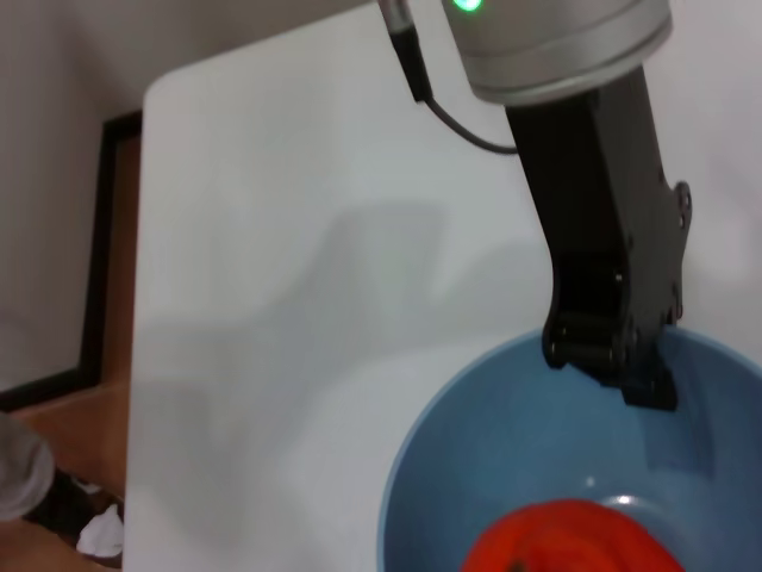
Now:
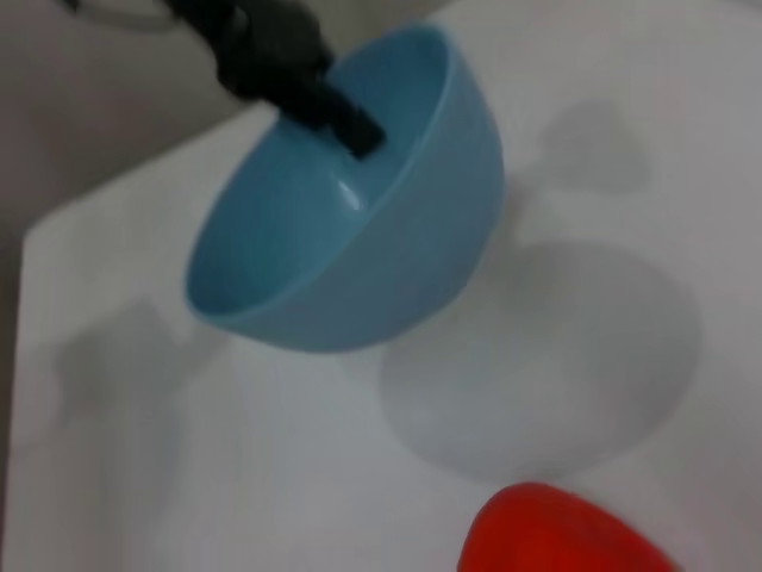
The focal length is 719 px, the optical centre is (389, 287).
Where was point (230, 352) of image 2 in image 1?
[363, 281]
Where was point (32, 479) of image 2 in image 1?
[155, 362]
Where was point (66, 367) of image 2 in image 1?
[190, 249]
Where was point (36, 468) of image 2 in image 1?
[159, 351]
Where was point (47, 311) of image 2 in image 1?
[169, 180]
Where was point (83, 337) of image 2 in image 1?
[209, 221]
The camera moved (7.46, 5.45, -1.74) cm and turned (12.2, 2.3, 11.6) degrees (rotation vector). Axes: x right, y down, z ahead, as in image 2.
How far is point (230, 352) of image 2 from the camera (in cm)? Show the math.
Same point in image 1: (363, 281)
Lens distortion: small
Corrected for the turn = (363, 281) rotated by (-12.2, -2.3, -11.6) degrees = (348, 444)
Parallax in x = 348 - 230 = 118 px
Pixels from centre = 348 - 389 = -41 px
Depth = (focal length * move right - pixels from centre * move ahead) / parallax = (719 * 7.46 - (-41) * (-1.74)) / 118 = (5363.74 - 71.34) / 118 = 5292.4 / 118 = 44.9 cm
